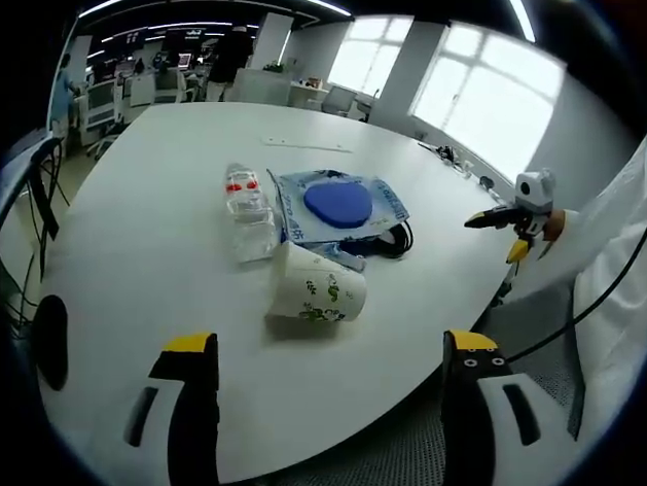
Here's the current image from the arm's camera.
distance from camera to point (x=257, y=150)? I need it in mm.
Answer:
About 461mm.
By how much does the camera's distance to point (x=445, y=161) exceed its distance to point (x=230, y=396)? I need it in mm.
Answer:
About 1116mm.
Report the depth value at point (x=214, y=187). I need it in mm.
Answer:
About 317mm.
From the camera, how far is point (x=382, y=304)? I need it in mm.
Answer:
About 253mm.
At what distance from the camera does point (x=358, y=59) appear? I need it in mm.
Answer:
About 2953mm.
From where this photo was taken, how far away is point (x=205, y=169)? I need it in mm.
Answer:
About 347mm.
